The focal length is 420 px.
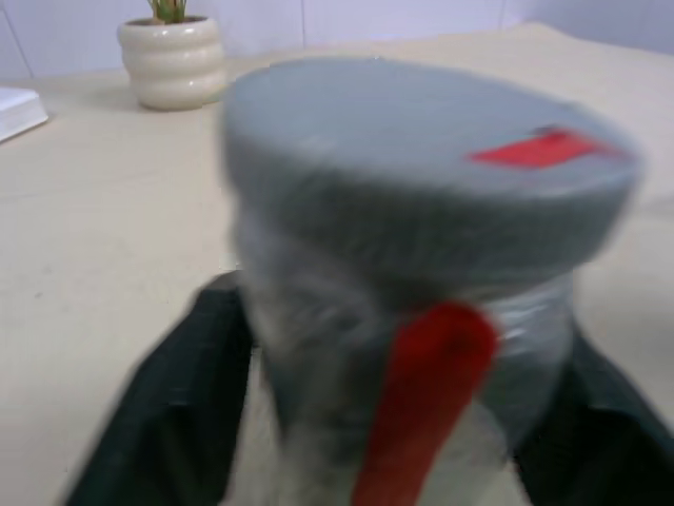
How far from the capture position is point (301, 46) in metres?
0.68

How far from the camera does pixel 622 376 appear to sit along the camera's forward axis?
0.07 metres

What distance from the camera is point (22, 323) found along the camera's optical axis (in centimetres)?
18.3

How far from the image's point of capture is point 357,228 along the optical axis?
6.3 cm

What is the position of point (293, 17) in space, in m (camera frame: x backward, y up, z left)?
(-0.646, 0.373, 0.068)

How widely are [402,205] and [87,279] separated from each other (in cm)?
20.2

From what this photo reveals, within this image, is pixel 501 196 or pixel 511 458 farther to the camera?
pixel 511 458

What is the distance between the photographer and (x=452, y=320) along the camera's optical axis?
2.40 inches

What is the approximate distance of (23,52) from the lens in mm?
569

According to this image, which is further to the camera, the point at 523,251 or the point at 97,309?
the point at 97,309

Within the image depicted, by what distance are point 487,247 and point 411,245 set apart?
1.1 centimetres

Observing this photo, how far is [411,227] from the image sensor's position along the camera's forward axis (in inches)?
2.38

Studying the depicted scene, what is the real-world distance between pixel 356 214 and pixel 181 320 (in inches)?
1.41

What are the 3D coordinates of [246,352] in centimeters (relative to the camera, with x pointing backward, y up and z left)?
(-7.7, -1.8, 1.7)

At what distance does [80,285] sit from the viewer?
20.5cm

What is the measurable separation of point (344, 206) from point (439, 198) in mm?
14

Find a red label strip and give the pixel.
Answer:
[427,394]

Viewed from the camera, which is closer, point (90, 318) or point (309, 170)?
point (309, 170)
